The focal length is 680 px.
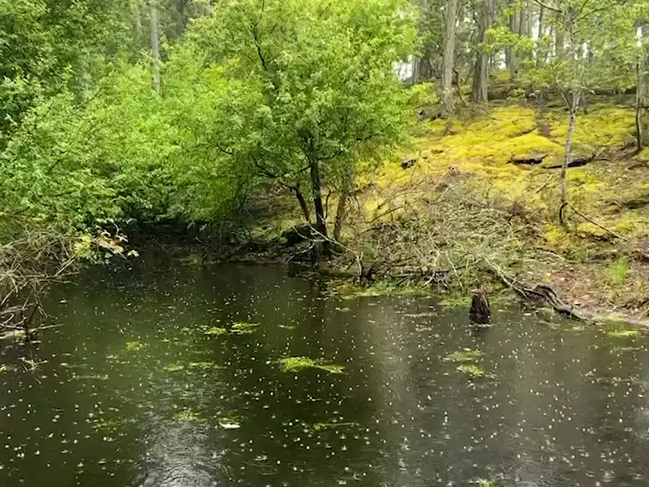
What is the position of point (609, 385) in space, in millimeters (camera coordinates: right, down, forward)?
(5773, 2874, 13452)

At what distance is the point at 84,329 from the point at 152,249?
20761 mm

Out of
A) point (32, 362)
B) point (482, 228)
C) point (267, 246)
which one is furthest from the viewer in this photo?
point (267, 246)

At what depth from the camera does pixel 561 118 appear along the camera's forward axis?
129ft

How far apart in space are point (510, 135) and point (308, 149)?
1462 cm

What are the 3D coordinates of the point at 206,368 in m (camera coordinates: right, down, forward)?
(-2.63, 2.82, 15.59)

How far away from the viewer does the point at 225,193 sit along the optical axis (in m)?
30.8

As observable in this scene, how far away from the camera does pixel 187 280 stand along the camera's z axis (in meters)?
29.4

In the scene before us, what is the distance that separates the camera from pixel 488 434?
37.1 feet

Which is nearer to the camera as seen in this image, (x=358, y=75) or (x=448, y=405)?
(x=448, y=405)

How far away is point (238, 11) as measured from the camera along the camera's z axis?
27444 mm

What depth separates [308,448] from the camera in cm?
1106

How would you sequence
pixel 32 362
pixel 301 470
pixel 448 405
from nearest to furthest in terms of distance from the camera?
1. pixel 301 470
2. pixel 448 405
3. pixel 32 362

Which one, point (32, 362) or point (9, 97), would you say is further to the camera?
point (9, 97)

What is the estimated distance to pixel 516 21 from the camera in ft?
151

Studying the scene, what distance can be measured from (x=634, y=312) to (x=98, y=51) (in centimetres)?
2495

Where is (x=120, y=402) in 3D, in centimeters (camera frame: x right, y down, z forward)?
(-388, 306, 1339)

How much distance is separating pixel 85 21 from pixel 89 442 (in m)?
21.0

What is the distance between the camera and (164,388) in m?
14.2

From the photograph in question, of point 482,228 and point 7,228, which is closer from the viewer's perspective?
point 7,228

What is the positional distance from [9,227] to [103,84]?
12606mm

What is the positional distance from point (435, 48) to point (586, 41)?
2140 centimetres

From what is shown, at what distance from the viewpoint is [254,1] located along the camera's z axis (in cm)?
2716
